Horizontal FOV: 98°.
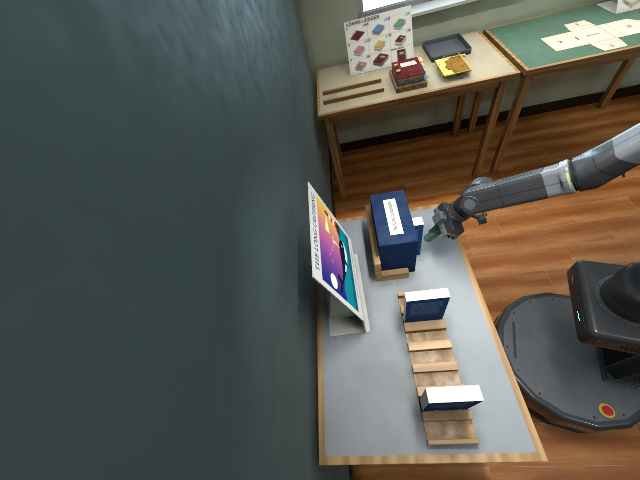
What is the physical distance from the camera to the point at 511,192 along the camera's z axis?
653 mm

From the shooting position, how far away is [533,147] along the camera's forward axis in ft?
7.307

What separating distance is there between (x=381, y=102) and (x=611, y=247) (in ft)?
5.257

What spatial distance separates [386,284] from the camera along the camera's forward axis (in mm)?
978

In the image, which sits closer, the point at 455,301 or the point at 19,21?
the point at 19,21

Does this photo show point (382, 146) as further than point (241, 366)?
Yes

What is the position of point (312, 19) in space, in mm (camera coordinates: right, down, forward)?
(-50, -1476, 1874)

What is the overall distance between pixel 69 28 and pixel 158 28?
148 mm

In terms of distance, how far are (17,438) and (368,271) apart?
36.56 inches

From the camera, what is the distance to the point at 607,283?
32.21 inches

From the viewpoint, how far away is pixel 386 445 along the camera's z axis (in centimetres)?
72.1

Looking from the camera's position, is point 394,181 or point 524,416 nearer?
point 524,416

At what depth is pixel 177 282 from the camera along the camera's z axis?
0.319 metres

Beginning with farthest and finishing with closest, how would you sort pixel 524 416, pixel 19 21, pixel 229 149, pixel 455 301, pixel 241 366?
pixel 455 301 > pixel 524 416 > pixel 229 149 > pixel 241 366 > pixel 19 21

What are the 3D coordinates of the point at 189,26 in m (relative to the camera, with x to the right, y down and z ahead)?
(-0.199, -0.326, 0.428)

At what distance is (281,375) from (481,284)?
151.6 centimetres

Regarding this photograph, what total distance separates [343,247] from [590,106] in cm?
289.0

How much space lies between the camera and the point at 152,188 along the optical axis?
0.301 metres

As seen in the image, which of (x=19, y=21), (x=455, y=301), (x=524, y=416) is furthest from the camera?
(x=455, y=301)

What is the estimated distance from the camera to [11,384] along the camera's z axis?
0.165 metres

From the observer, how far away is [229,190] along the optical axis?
0.481 metres

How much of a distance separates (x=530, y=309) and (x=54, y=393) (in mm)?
1644

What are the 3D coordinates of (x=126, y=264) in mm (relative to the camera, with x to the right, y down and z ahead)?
(-176, 22, 255)
